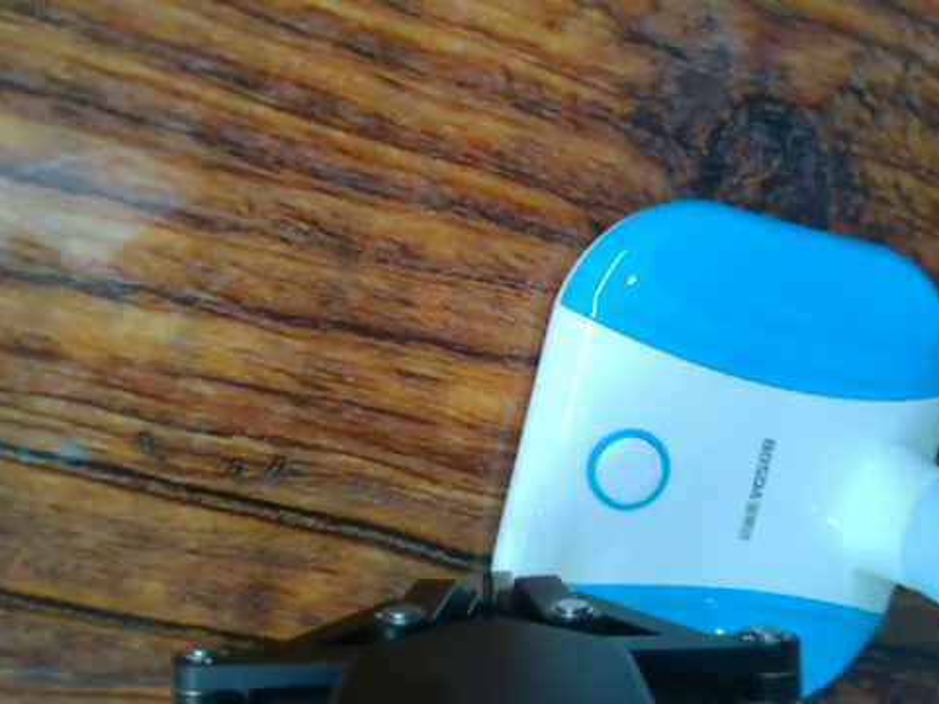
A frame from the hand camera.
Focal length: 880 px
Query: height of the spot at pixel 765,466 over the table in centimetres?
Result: 3.6cm.
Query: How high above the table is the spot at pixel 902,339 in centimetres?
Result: 2.8cm.
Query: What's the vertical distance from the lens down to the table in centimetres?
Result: 26.7cm.
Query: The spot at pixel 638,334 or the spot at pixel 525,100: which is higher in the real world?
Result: The spot at pixel 638,334.
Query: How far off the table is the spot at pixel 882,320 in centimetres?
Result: 2.8cm.
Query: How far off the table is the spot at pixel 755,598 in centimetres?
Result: 3.4cm.
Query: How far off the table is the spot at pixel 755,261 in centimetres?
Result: 2.4cm.
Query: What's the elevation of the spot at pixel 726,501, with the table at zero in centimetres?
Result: 3.5cm.
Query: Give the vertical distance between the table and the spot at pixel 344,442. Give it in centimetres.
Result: 0.0cm.
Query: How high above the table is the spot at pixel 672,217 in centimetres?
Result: 1.8cm.
